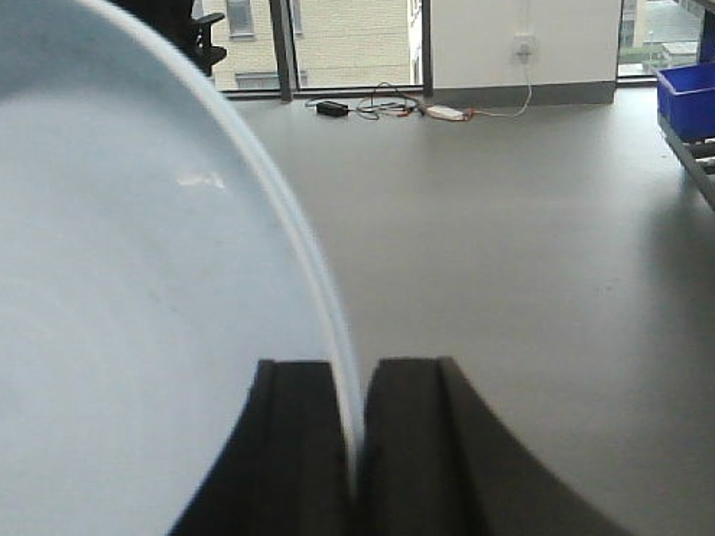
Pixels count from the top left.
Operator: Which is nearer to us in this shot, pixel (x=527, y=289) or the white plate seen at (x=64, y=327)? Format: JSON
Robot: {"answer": "white plate seen at (x=64, y=327)"}
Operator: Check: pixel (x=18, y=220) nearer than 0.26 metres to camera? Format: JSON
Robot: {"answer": true}
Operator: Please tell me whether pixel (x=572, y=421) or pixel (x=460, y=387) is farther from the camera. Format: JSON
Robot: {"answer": "pixel (x=572, y=421)"}
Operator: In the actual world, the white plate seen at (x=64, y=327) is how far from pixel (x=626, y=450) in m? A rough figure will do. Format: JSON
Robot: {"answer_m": 1.5}
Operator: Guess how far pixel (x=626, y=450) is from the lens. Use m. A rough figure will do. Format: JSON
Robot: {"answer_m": 1.5}
